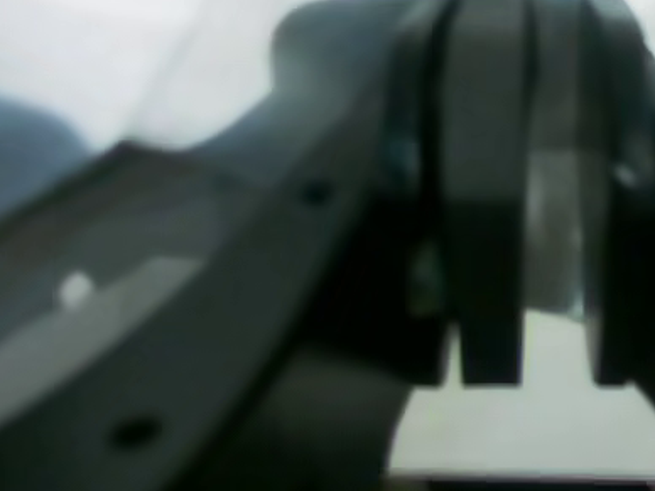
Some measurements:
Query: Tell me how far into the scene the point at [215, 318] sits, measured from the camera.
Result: 7.5 cm
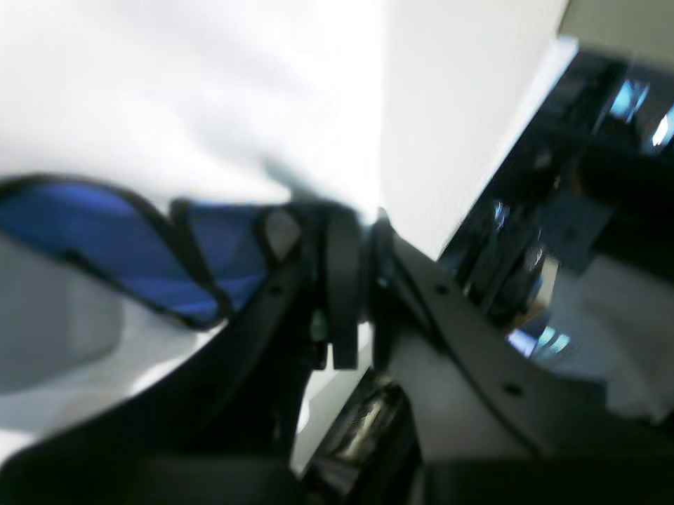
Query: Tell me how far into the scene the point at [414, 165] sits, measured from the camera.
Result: 29.2 cm
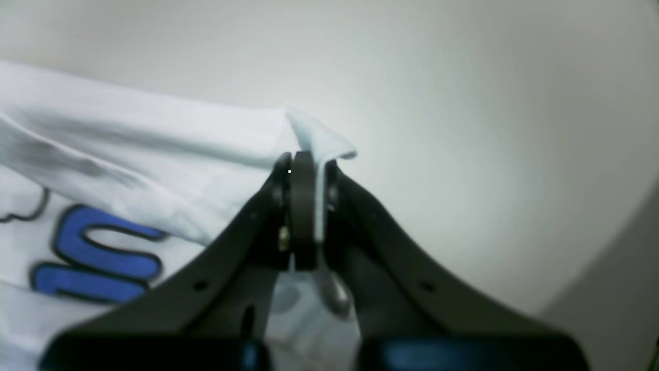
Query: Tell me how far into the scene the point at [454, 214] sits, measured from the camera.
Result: 20.2 cm
